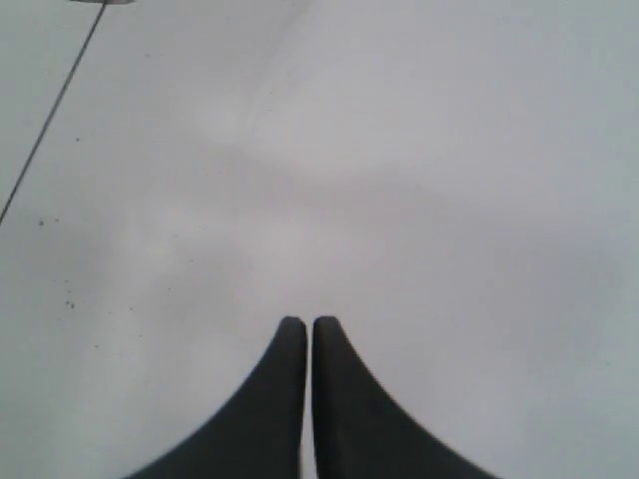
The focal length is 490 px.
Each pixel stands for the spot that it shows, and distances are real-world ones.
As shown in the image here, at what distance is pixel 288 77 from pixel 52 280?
44.1cm

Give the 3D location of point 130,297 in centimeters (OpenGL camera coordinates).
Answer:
(-25.7, -10.7, -67.7)

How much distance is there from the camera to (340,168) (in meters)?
0.640

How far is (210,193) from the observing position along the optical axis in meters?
0.675

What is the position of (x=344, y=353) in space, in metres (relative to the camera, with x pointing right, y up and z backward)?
(0.005, -0.027, -0.100)

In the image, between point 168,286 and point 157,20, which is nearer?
point 168,286

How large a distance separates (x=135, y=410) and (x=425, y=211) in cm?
45.9

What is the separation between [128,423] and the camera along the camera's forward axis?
65.3cm

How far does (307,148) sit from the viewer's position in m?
0.656

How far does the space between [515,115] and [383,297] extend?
27.7cm

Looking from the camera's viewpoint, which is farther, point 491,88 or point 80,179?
point 80,179

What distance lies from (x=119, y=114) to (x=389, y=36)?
15.74 inches

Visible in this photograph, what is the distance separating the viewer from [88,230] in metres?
0.706

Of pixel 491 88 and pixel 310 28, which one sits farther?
pixel 310 28

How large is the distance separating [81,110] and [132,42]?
12.6 centimetres

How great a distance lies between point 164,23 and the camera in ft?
2.398

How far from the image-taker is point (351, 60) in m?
0.664

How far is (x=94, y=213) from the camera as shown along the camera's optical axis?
708 mm

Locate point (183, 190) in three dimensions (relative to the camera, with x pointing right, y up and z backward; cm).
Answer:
(-18.7, 4.2, -68.4)

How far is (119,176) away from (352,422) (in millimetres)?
702

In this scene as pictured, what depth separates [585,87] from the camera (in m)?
0.595
